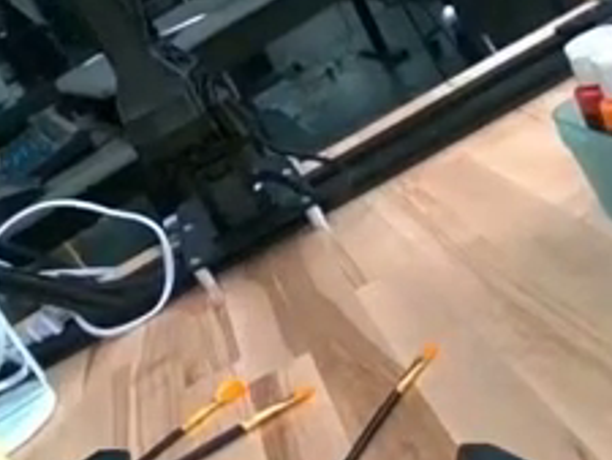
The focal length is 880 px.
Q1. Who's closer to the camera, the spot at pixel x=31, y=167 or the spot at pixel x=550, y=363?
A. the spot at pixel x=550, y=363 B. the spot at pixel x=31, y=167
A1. A.

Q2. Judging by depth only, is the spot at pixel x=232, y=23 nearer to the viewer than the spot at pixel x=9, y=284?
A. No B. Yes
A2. A.

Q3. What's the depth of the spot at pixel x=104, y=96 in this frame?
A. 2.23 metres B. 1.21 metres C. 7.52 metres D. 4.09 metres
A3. B.

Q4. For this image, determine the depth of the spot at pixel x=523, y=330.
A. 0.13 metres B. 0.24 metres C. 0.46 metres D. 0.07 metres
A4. C.

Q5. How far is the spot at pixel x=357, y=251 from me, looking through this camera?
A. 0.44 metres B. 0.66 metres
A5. B.

